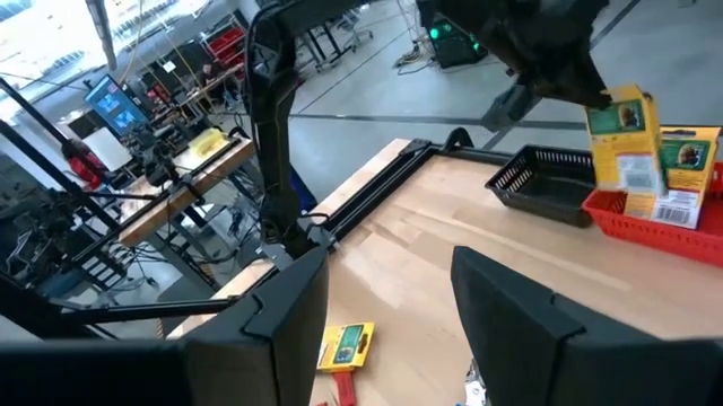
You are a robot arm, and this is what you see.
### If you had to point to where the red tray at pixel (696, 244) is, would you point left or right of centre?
Right.

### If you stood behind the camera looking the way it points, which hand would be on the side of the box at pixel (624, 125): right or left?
Right.

